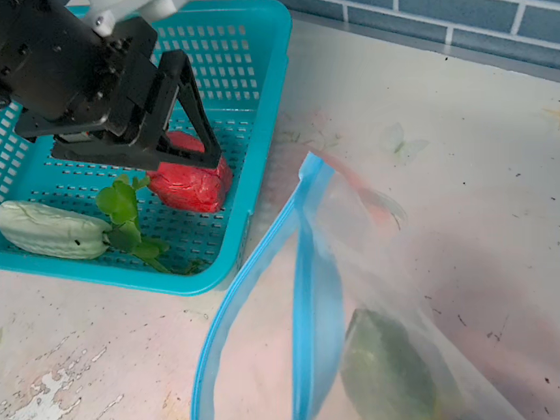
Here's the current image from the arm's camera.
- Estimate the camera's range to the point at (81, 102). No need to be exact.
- 25 centimeters
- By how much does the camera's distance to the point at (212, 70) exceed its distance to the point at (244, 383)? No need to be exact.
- 10 centimeters
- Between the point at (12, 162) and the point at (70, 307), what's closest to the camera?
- The point at (70, 307)
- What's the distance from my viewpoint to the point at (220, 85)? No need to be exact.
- 48 centimeters
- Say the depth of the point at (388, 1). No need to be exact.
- 50 centimeters
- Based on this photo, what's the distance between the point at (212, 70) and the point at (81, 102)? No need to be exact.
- 24 centimeters
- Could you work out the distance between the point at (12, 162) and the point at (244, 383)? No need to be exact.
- 36 centimeters
